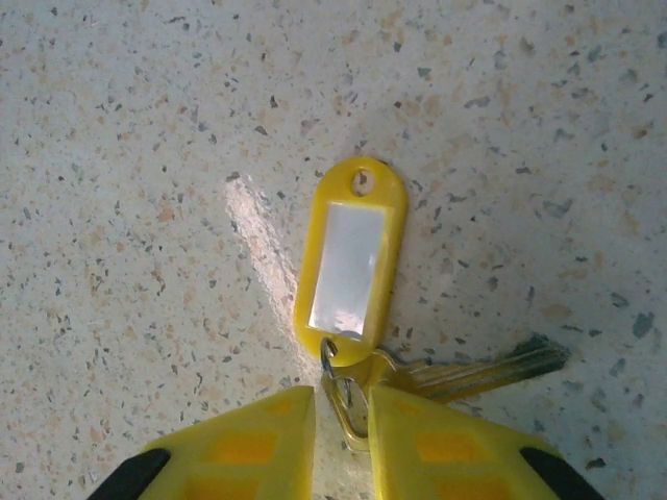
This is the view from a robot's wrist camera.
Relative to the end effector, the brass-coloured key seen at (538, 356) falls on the right.
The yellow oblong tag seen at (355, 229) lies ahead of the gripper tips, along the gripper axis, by 0.020 meters.
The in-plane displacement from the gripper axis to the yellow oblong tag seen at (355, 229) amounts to 0.003 meters to the right and 0.035 meters up.
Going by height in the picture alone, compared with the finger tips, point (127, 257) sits higher.
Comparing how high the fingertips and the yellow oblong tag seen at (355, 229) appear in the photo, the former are lower.
